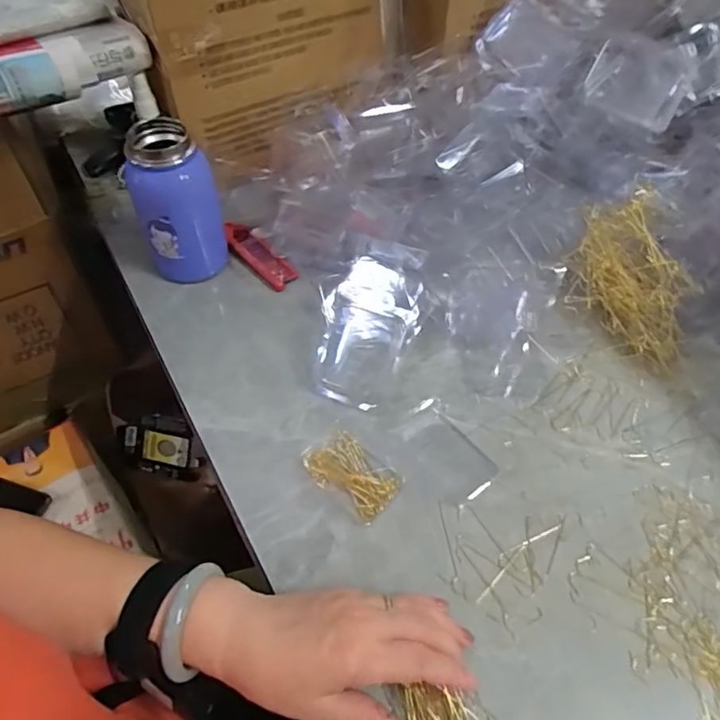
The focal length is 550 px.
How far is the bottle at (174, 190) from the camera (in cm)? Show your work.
Edge pixels: (144, 120), (206, 280)
True size ≈ 15.8 cm
Size in pixels = √((206 − 144)² + (280 − 120)²) = 172 px
Distance = focal length × true size / size in pixels = 550 × 15.8 / 172 = 50.5 cm
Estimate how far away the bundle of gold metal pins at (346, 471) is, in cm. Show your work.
Edge pixels: (315, 446), (386, 507)
True size ≈ 7.3 cm
Size in pixels = √((386 − 315)² + (507 − 446)²) = 94 px
Distance = focal length × true size / size in pixels = 550 × 7.3 / 94 = 42.7 cm
